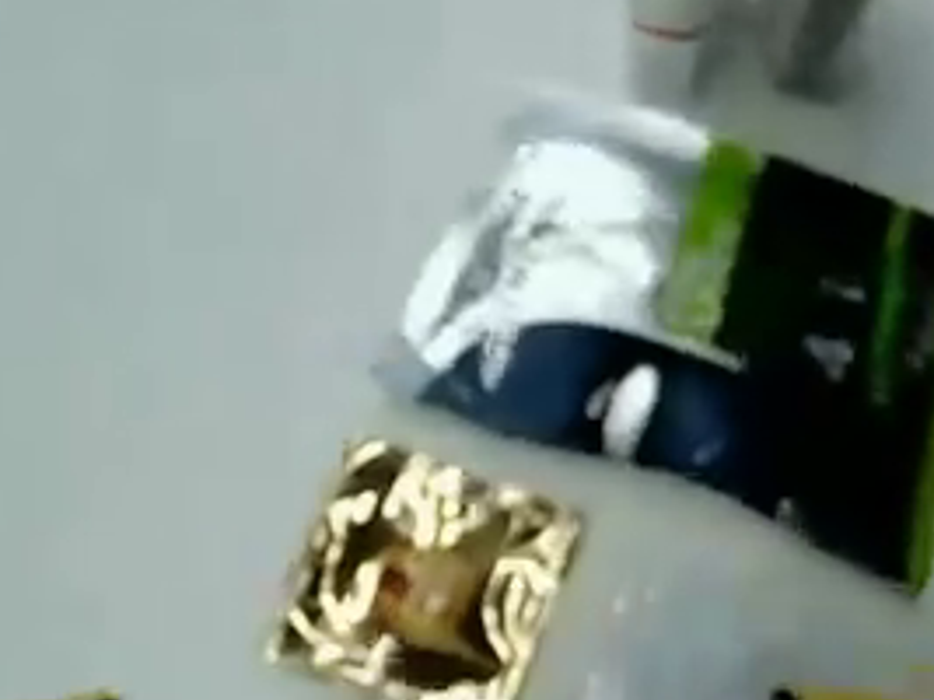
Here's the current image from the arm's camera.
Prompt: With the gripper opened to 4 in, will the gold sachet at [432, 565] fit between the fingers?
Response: Yep.

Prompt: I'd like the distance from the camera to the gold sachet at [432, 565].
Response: 7.1 in.

